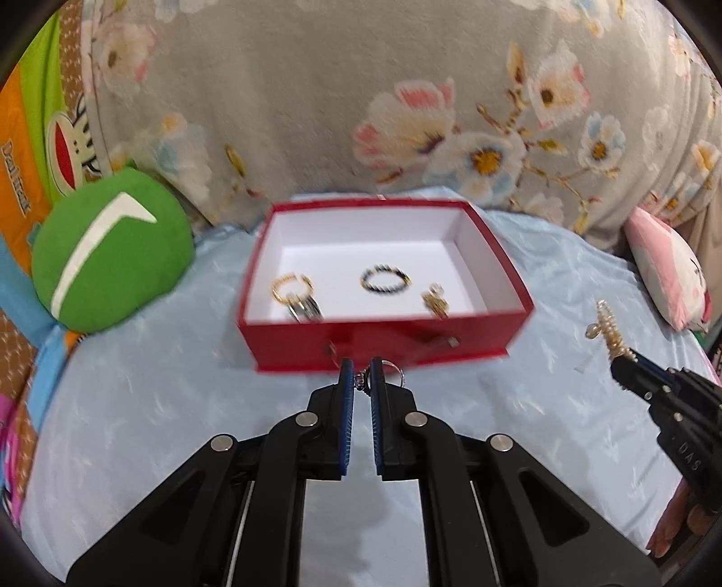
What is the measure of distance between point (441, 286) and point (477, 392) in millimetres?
180

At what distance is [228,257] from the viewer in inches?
17.80

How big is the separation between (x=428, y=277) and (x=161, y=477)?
1.498ft

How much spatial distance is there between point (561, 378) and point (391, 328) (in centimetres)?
25.8

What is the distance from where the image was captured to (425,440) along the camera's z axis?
0.064 meters

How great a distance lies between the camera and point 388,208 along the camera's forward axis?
44.0 cm

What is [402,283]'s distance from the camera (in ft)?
1.375

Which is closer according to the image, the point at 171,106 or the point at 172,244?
the point at 171,106

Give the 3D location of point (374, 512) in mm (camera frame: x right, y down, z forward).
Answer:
(12, 198, 193)

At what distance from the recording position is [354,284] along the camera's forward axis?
416 millimetres

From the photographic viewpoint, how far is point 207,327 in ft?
1.161

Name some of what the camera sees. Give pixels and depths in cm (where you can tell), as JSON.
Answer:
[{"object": "small silver ring", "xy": [387, 368]}, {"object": "blue sheet", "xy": [135, 406], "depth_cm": 24.4}]

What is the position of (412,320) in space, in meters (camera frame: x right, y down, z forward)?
(0.049, 0.026, 0.259)

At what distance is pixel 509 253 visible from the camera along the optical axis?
463 millimetres

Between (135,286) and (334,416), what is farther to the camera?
(135,286)

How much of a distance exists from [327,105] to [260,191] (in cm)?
20.8

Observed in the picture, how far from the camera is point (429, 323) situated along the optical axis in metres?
0.264

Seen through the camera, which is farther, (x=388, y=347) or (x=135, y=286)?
(x=135, y=286)
